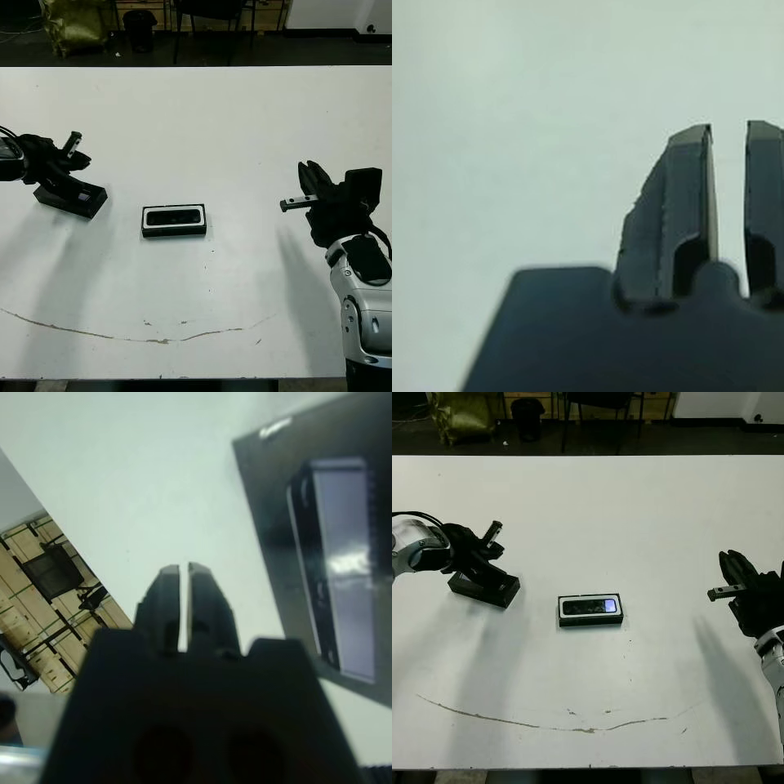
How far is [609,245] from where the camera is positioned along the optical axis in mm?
246

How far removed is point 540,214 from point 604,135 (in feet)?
0.258

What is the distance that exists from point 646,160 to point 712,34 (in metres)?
0.211

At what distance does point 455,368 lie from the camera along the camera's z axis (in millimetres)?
209

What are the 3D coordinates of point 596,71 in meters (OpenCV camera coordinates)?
(0.006, -0.102, 0.399)

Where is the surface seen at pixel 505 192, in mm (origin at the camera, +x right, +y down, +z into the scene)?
(-44, -3, 292)

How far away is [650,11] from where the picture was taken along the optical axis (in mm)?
497

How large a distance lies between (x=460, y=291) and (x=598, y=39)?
28.8 centimetres

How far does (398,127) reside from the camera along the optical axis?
1.186 feet

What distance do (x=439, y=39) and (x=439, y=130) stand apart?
0.165m

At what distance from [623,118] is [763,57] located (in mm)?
150

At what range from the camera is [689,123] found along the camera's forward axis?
322 millimetres

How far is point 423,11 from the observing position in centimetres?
54.2

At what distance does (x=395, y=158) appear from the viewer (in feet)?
1.094

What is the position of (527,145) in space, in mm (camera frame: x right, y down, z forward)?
(-37, -33, 325)

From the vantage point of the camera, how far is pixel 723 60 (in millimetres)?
393

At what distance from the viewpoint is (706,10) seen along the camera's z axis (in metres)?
0.489
